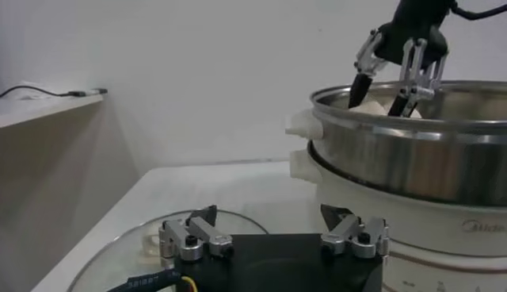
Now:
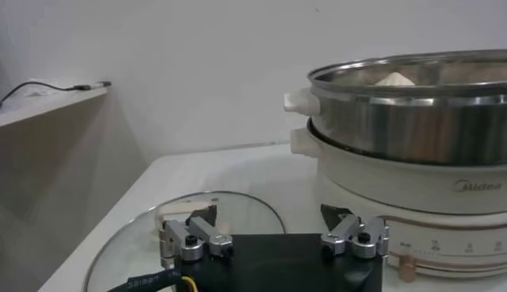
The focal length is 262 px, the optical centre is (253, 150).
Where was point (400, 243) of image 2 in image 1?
[402, 282]
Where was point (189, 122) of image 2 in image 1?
[185, 134]
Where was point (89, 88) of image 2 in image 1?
[84, 95]
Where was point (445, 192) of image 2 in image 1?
[453, 231]
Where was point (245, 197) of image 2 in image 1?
[239, 217]
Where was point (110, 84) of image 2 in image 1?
[106, 91]
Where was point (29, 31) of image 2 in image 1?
[27, 34]
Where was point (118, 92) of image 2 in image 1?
[114, 99]
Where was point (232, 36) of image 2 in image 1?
[234, 50]
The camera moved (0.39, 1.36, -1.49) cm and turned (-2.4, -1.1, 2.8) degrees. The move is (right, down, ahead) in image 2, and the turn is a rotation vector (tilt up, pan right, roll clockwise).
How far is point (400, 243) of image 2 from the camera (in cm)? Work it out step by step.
Same point in image 1: (402, 282)
Lens distortion: small
Corrected for the turn = (402, 282) rotated by (2.4, 1.1, -2.8) degrees = (412, 262)
Disparity in y = 262 − 243 = 19 px
Pixels from centre = 262 − 150 = 112 px
Depth = (focal length × move down − pixels from centre × move ahead) ÷ disparity = (262 × 1.36 − 112 × (-1.49)) ÷ 19 = (356.32 − (-166.88)) ÷ 19 = 523.2 ÷ 19 = 27.5 cm
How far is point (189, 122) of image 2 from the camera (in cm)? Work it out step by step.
Same point in image 1: (185, 134)
Lens distortion: small
Corrected for the turn = (185, 134) rotated by (2.4, 1.1, -2.8) degrees = (189, 126)
Disparity in y = 126 − 122 = 4 px, too small to triangulate
Depth by eye ≈ 72.4 cm
